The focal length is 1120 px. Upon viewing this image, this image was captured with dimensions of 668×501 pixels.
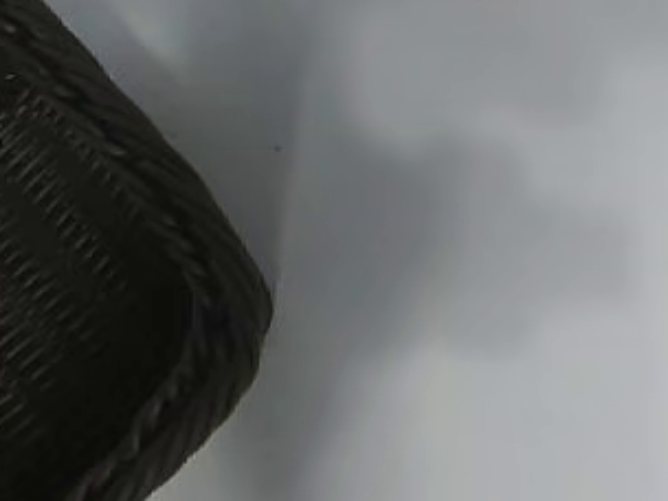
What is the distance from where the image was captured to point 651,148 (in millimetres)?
322

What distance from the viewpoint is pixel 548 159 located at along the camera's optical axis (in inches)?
13.06

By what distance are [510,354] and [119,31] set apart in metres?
0.17

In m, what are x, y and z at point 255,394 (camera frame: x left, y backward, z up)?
(0.024, -0.347, -0.044)

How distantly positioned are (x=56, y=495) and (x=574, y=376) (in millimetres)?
163

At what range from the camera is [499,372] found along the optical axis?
32.4cm

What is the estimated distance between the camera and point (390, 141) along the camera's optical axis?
0.35 meters

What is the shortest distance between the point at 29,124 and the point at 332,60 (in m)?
0.10

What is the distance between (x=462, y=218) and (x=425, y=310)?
3.0 centimetres

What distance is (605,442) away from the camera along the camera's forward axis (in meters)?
0.31

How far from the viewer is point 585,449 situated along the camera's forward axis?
12.26 inches

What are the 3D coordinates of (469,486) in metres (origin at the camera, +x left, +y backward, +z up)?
(-0.039, -0.320, -0.068)

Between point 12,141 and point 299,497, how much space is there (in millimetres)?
153

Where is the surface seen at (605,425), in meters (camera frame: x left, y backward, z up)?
(-0.076, -0.311, -0.049)

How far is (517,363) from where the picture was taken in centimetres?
32.3

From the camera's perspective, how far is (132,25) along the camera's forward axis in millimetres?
388

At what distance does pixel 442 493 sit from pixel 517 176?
0.10 meters

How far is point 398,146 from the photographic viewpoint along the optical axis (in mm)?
348
